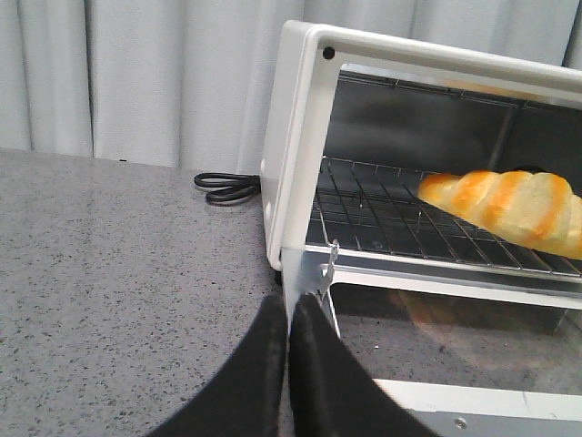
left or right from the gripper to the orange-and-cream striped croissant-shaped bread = Right.
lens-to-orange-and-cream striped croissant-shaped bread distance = 328mm.
